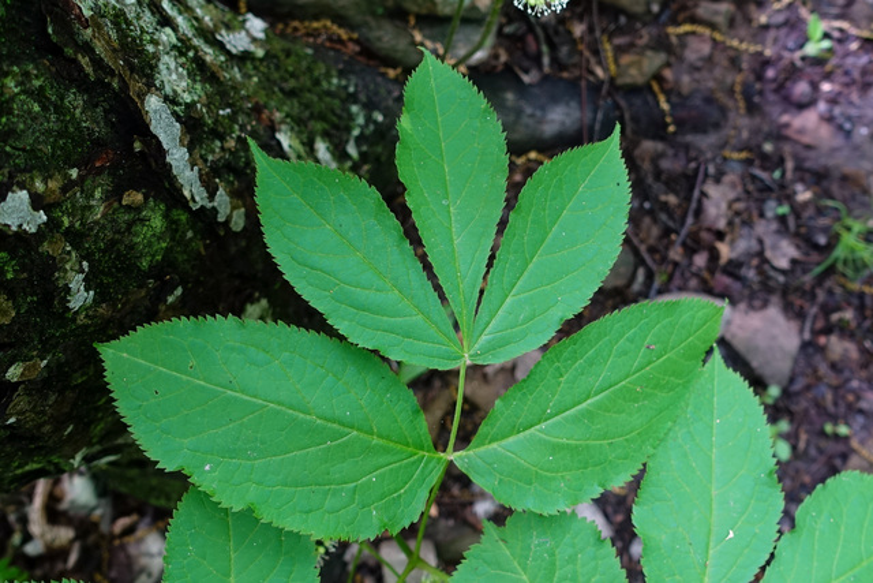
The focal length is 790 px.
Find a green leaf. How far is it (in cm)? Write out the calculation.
Location: (277, 422)
Edges: (100, 351), (433, 482)
Apparent size = √((433 − 100)² + (482 − 351)²) = 358 px
True size ≈ 10.3 cm
Distance from the camera = focal length × true size / apparent size = 790 × 10.3 / 358 = 22.7 cm
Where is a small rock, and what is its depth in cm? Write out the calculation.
Location: (765, 342)
Edges: (735, 306), (790, 378)
Apparent size = √((790 − 735)² + (378 − 306)²) = 91 px
True size ≈ 5.1 cm
Distance from the camera = focal length × true size / apparent size = 790 × 5.1 / 91 = 44.3 cm
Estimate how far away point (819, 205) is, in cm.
47.6
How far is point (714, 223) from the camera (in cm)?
45.6
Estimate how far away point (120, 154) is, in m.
0.243
